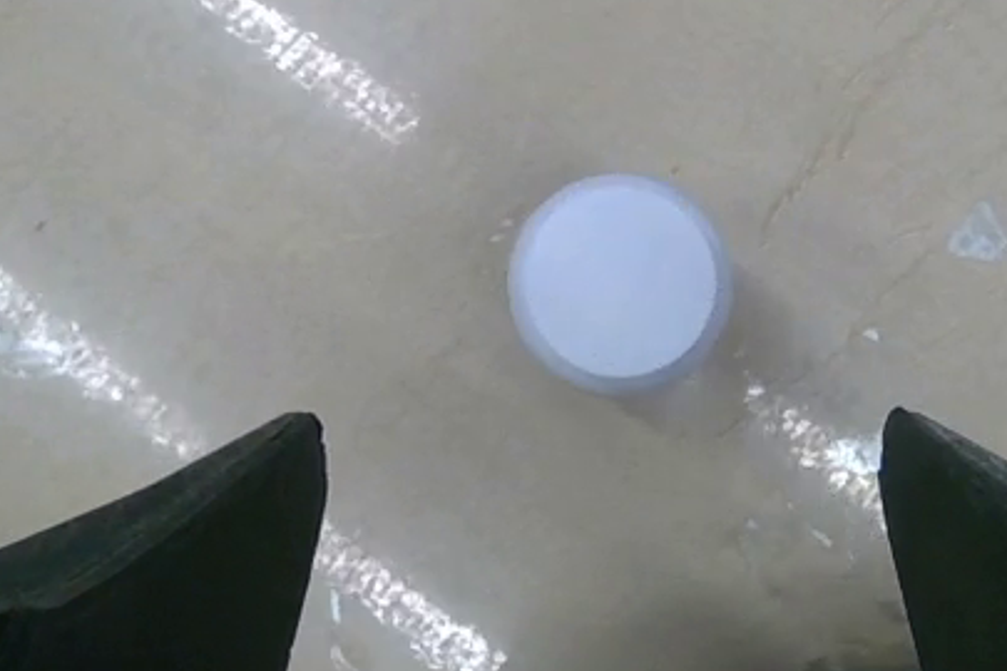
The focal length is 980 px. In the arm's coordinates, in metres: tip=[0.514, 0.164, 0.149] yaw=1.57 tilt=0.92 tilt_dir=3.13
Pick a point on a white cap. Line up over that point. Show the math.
White cap: at (620, 287)
Spot straight below the gripper: (600, 395)
Offset right in the picture ≈ 0.004 m
Offset up in the picture ≈ 0.025 m
Picture right, in the arm's axes = (cos(yaw), sin(yaw)) = (cos(1.57), sin(1.57)) = (0.001, 1.000)
Picture up, in the arm's axes = (-sin(yaw), cos(yaw)) = (-1.000, 0.001)
Move = offset right × picture right + offset up × picture up = 0.004 × (0.001, 1.000) + 0.025 × (-1.000, 0.001) = (-0.025, 0.004) m
New position = tip + move = (0.514, 0.164) + (-0.025, 0.004) = (0.489, 0.168) m
Distance to move = √((-0.025)² + 0.004²) = 0.025 m
Lined up already (within 0.02 m)? 0.025 ≥ 0.02, so no
